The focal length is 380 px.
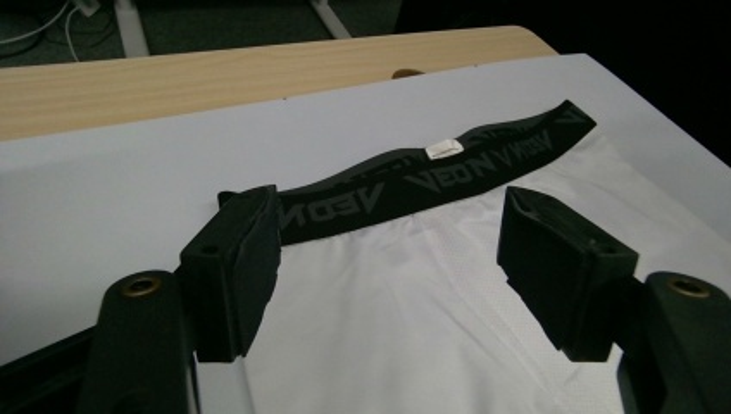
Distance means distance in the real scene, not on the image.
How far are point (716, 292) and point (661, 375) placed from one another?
0.019 m

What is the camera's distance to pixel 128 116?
27.2 centimetres

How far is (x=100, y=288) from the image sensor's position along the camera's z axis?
18.1 cm

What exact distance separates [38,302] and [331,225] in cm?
14.5

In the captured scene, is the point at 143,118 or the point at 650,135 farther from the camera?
the point at 650,135

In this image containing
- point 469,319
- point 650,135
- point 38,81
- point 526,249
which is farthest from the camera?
point 650,135

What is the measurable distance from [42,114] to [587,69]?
521 millimetres

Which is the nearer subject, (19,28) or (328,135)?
(328,135)

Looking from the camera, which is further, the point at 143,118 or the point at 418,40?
the point at 418,40

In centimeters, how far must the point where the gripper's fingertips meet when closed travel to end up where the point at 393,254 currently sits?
11.7

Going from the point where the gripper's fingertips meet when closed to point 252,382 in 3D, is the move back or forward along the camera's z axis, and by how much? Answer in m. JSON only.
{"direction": "forward", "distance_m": 0.058}

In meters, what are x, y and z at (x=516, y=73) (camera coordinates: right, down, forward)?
(0.156, -0.138, 0.385)

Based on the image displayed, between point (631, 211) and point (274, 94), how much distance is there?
0.311 m

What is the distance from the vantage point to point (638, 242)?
282 mm

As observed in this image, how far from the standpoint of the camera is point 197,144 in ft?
0.804

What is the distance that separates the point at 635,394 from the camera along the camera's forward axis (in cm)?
6.6

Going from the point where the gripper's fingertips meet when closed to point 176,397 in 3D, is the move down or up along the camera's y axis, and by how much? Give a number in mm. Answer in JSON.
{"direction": "down", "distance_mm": 17}

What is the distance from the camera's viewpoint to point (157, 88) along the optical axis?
0.966 feet

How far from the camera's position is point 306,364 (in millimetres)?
181

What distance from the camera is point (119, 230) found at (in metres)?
0.200

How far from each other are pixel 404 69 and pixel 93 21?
1364mm

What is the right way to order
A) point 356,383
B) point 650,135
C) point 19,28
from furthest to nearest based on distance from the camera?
1. point 19,28
2. point 650,135
3. point 356,383

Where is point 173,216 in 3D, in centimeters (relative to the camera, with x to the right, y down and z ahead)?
(-10.8, 0.5, 21.1)

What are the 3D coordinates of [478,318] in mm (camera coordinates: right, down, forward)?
(65, 64, 215)

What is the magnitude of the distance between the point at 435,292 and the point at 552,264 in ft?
0.472

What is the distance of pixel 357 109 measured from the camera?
300 mm

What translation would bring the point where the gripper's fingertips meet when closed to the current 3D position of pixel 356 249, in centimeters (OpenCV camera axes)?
(-1.5, 1.8, 11.1)
